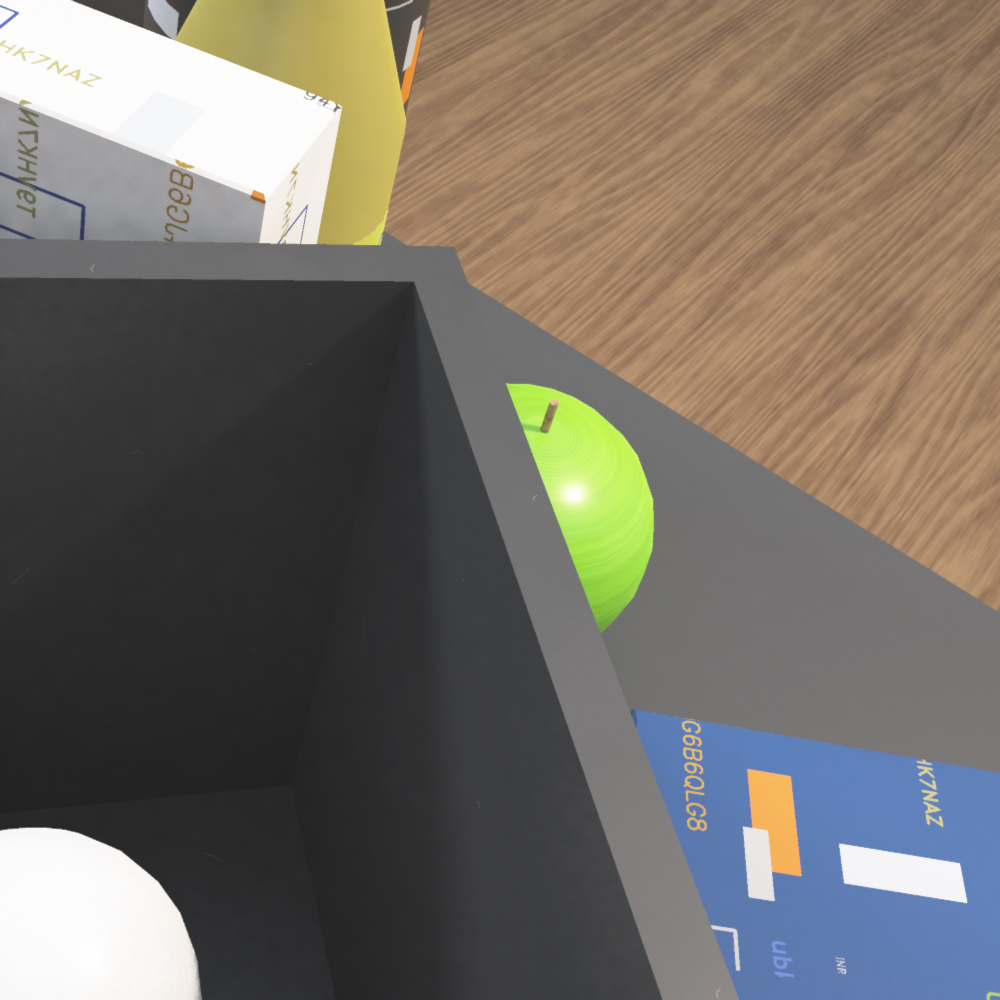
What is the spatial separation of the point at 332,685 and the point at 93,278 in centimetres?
12.5

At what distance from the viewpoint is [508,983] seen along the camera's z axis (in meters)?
0.264

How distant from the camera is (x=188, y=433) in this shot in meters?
0.313

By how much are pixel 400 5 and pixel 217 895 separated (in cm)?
22.9

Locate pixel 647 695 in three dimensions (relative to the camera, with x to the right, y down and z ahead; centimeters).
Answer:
(4.3, 5.6, 46.7)

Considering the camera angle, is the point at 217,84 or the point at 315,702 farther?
the point at 315,702

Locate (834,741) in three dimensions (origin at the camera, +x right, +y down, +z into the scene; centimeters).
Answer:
(9.8, 7.0, 47.2)

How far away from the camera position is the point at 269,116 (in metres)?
0.310

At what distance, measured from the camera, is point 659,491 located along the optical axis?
1.733 feet

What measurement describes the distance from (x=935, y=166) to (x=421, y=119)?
0.857 metres

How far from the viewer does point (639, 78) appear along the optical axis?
2.596m

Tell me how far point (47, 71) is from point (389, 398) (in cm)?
8.9

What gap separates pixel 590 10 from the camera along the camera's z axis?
2714mm

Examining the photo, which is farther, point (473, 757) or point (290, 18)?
point (290, 18)

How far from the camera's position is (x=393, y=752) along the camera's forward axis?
0.324 m

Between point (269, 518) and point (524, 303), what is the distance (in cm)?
180.9

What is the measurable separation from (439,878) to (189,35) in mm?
197

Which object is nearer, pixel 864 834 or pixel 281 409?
pixel 281 409

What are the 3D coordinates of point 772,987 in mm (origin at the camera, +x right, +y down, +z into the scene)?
(57, 102, 337)

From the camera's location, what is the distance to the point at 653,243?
7.505ft

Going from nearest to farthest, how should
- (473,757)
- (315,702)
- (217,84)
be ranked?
1. (473,757)
2. (217,84)
3. (315,702)

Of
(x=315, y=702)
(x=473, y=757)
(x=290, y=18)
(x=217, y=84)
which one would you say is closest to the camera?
(x=473, y=757)

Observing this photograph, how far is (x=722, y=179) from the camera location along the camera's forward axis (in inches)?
96.27
